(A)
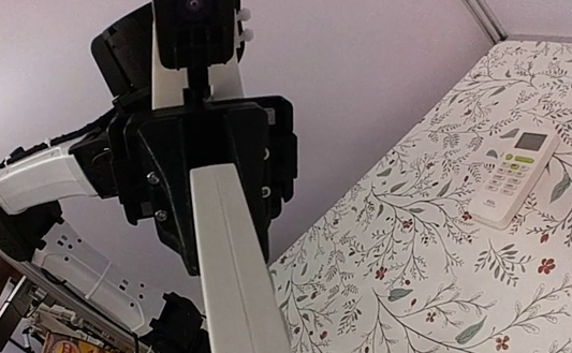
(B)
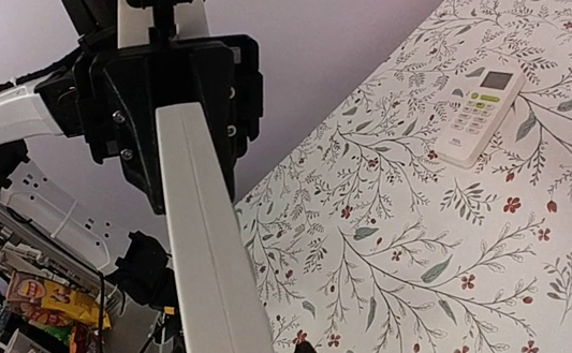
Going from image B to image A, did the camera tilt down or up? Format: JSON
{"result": "up"}
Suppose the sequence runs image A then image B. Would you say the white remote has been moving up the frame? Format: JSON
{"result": "yes"}
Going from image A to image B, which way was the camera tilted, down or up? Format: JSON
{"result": "down"}
